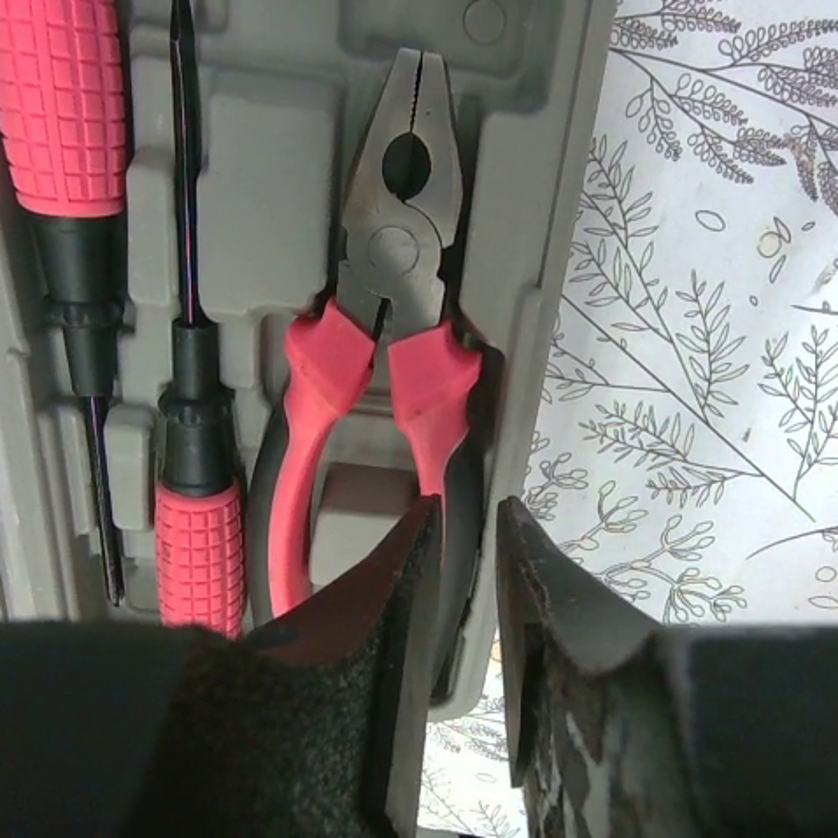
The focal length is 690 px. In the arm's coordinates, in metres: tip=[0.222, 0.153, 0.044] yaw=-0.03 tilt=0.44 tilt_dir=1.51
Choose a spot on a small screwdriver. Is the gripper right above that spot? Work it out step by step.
Small screwdriver: at (202, 574)
Where the gripper would land: (467, 468)
Gap right in the picture ≈ -0.066 m
Gap up in the picture ≈ -0.026 m
Picture right, in the arm's axes = (cos(yaw), sin(yaw)) = (cos(-0.03), sin(-0.03)) = (1.000, -0.030)
Picture up, in the arm's axes = (-sin(yaw), cos(yaw)) = (0.030, 1.000)
Move = gap right · picture right + gap up · picture up = -0.066 · (1.000, -0.030) + (-0.026) · (0.030, 1.000) = (-0.067, -0.024) m
New position = tip + move = (0.222, 0.153) + (-0.067, -0.024) = (0.155, 0.129) m
Distance to move = √((-0.067)² + (-0.024)²) = 0.071 m
Lined up (within 0.02 m)? 0.071 ≥ 0.02, so no
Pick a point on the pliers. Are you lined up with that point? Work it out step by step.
Pliers: at (400, 225)
Where the gripper would land: (467, 468)
Gap right in the picture ≈ -0.014 m
Gap up in the picture ≈ 0.057 m
Picture right, in the arm's axes = (cos(yaw), sin(yaw)) = (cos(-0.03), sin(-0.03)) = (1.000, -0.030)
Picture up, in the arm's axes = (-sin(yaw), cos(yaw)) = (0.030, 1.000)
Move = gap right · picture right + gap up · picture up = -0.014 · (1.000, -0.030) + 0.057 · (0.030, 1.000) = (-0.012, 0.057) m
New position = tip + move = (0.222, 0.153) + (-0.012, 0.057) = (0.210, 0.210) m
Distance to move = √((-0.012)² + 0.057²) = 0.058 m
Lined up (within 0.02 m)? 0.058 ≥ 0.02, so no
